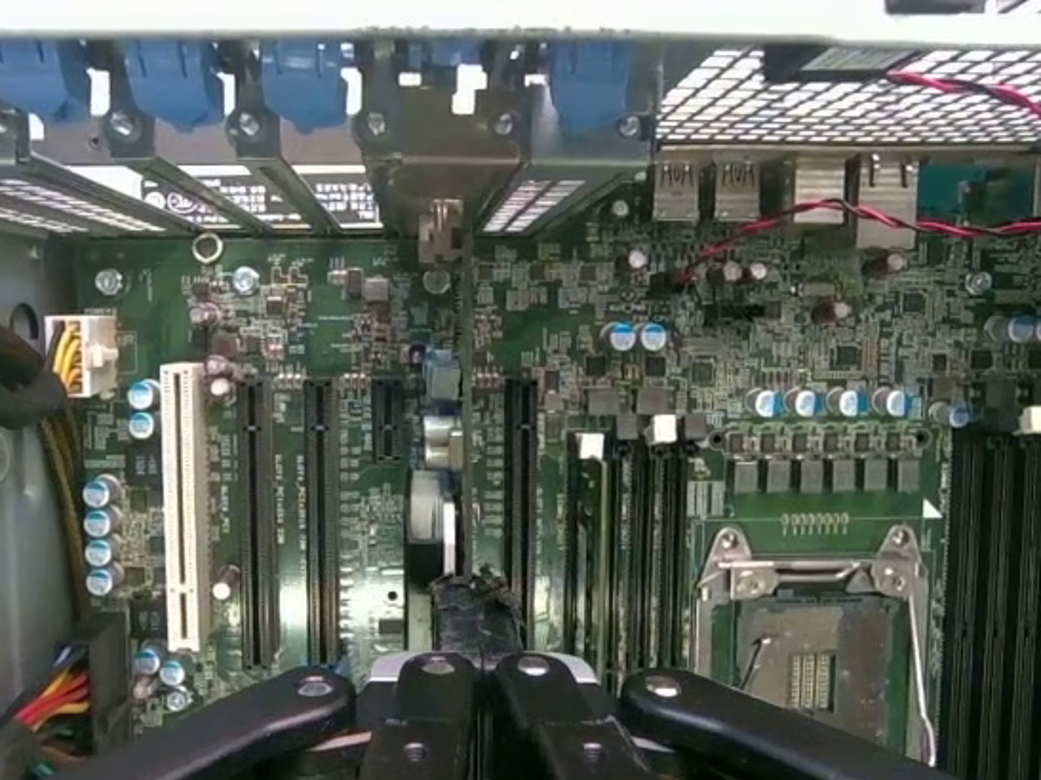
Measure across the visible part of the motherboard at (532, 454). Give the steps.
True span ≈ 28.8 cm
Edge pixels: (86, 436), (1001, 474)
Span in the image = √((1001 − 86)² + (474 − 436)²) = 916 px
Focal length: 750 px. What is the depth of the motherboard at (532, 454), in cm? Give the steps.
Distance = focal length × true span / span in the image = 750 × 28.8 / 916 = 23.6 cm
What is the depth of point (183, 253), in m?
0.23
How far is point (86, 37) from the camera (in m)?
0.08
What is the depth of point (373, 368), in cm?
23.2
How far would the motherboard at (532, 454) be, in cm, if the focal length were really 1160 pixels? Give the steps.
Distance = focal length × true span / span in the image = 1160 × 28.8 / 916 = 36.5 cm
